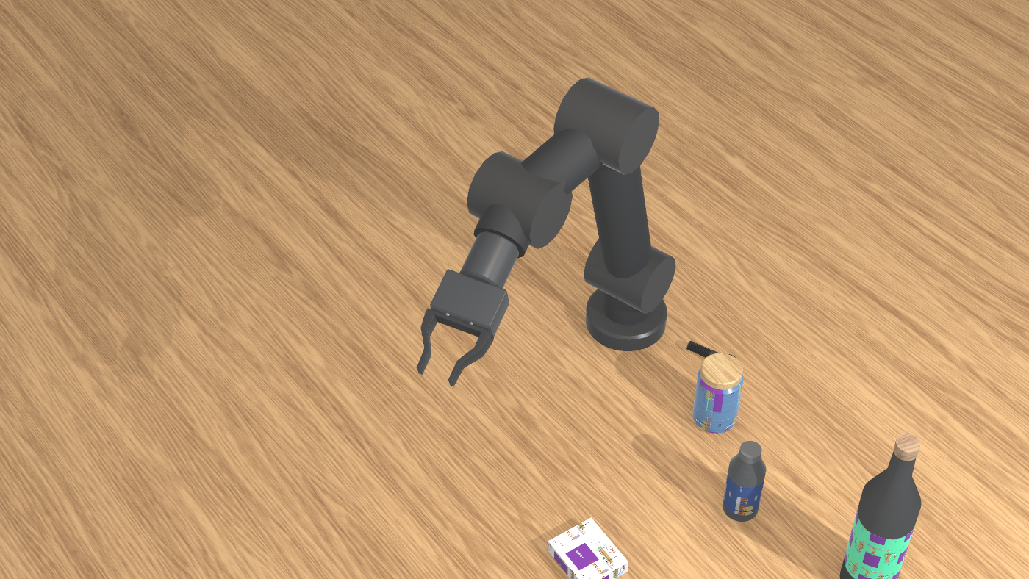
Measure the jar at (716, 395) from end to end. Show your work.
True span ≈ 12.4 cm
Edge pixels: (711, 432), (724, 353)
Span in pixels = sqrt((724 - 711)^2 + (432 - 353)^2) = 80 px
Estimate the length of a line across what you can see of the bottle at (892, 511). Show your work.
True span ≈ 7.4 cm
Edge pixels: (859, 502), (916, 518)
Span in pixels = sqrt((916 - 859)^2 + (518 - 502)^2) = 59 px
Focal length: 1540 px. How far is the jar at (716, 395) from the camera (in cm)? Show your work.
Distance = focal length * true span / span in pixels = 1540 * 12.4 / 80 = 238.7 cm
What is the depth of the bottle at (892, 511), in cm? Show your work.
Distance = focal length * true span / span in pixels = 1540 * 7.4 / 59 = 193.2 cm
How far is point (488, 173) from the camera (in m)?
2.060
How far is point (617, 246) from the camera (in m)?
2.262
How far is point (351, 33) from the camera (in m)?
3.006
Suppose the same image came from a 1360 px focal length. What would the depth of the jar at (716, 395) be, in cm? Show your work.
Distance = focal length * true span / span in pixels = 1360 * 12.4 / 80 = 210.8 cm
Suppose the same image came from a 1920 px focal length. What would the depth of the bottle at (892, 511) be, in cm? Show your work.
Distance = focal length * true span / span in pixels = 1920 * 7.4 / 59 = 240.8 cm
